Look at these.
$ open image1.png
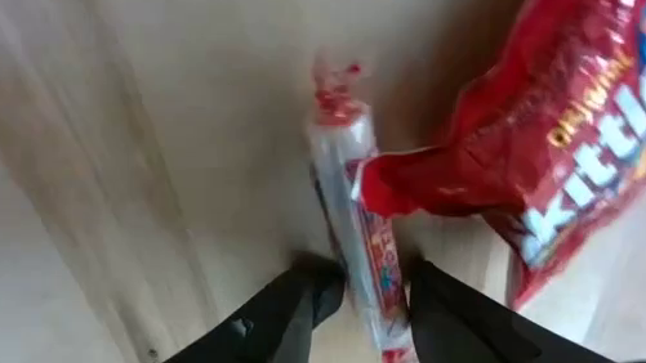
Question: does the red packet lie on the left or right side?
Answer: Right

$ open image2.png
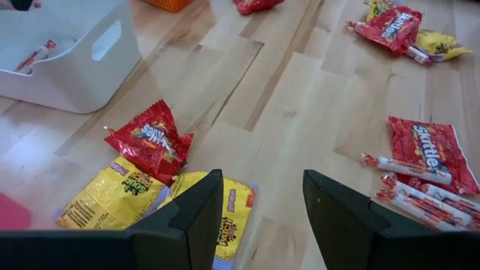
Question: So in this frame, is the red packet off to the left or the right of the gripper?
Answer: Left

